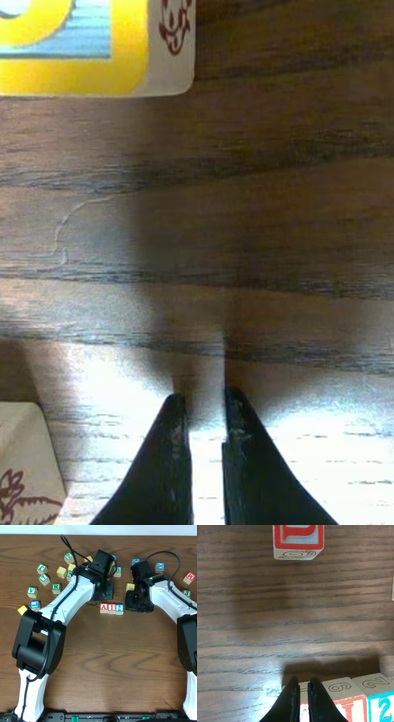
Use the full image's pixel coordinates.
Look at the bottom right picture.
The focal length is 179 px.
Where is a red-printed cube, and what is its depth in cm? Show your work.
Pixel: (297, 541)
Edge pixels: (273, 542), (324, 542)
Span in the image = 324 - 273 = 51 px
Physical span: about 3.1 cm
Depth = focal length * physical span / span in the image = 179 * 3.1 / 51 = 10.9 cm
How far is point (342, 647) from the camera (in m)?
0.151
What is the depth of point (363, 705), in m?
0.127
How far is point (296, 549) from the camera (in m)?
0.107
